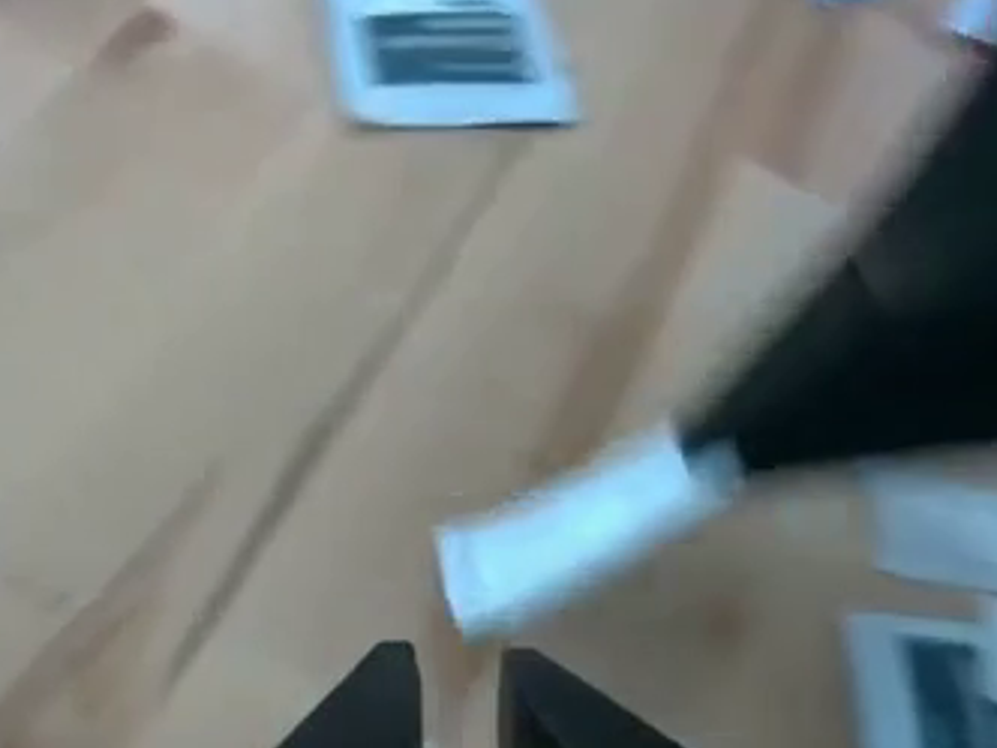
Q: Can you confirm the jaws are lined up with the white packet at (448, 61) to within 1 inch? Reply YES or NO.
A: NO
